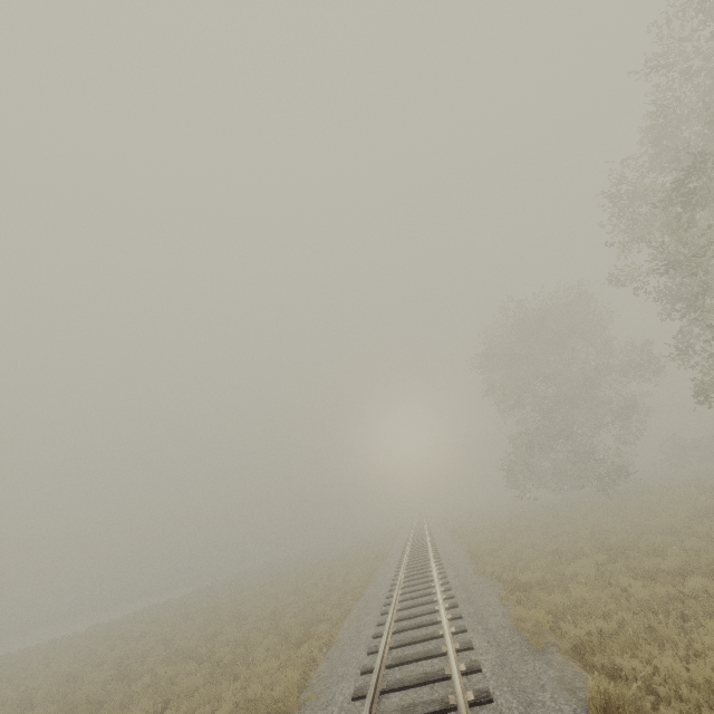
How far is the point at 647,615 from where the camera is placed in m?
7.86

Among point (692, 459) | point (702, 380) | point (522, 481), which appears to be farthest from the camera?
point (692, 459)

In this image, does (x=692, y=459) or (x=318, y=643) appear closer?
(x=318, y=643)

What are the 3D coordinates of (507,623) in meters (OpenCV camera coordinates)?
(3.74, 6.63, 8.89)

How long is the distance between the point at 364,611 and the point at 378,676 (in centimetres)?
681

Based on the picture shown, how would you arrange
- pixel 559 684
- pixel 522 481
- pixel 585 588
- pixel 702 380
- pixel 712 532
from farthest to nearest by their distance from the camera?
pixel 522 481 → pixel 702 380 → pixel 712 532 → pixel 585 588 → pixel 559 684

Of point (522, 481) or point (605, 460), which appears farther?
point (522, 481)

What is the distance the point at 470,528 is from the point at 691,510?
60.1 ft

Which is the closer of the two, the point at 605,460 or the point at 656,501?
the point at 656,501

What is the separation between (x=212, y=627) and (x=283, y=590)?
266 inches

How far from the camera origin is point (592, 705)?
4.86m

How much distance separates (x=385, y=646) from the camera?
339 inches

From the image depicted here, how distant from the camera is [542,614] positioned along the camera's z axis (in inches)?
291

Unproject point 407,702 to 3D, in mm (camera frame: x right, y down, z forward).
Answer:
(879, 5981, 6184)

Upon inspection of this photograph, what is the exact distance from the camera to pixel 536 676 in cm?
626

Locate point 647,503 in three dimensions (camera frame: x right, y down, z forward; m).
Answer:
(17.44, 8.80, 21.42)

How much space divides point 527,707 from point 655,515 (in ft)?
57.5

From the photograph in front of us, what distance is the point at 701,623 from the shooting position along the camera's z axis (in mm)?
7082

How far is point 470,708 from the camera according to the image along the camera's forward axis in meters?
5.55
